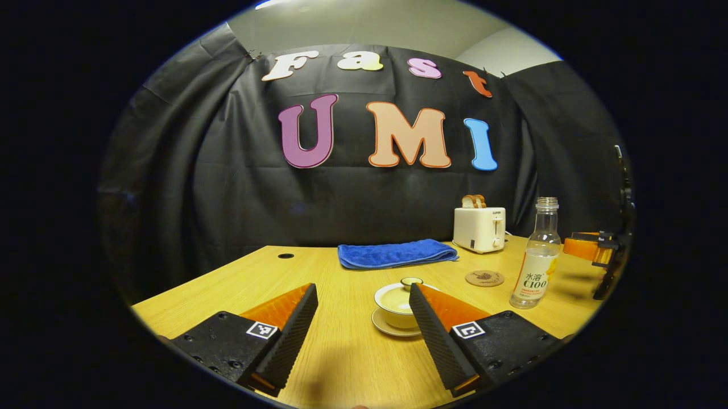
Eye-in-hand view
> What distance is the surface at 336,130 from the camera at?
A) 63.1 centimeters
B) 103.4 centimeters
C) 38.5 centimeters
A
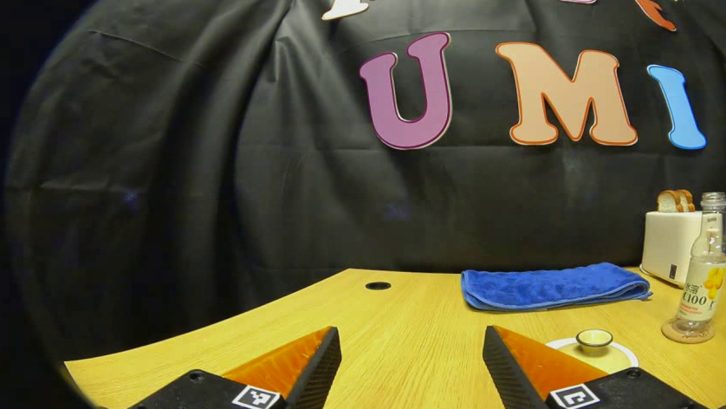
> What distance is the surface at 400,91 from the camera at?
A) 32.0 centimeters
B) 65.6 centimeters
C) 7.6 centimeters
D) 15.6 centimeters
B
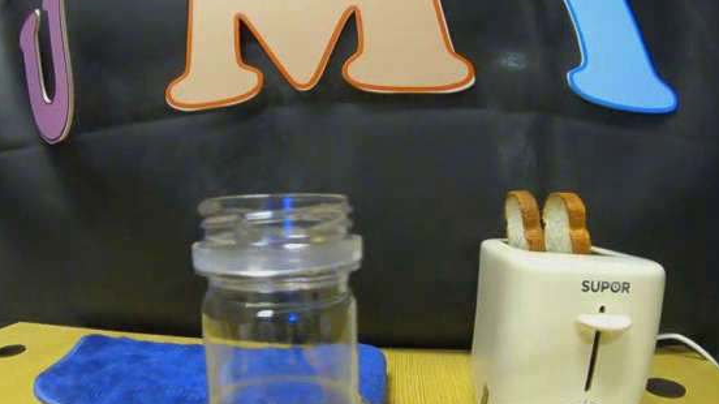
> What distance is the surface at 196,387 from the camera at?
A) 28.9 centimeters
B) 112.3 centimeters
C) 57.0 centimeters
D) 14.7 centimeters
A
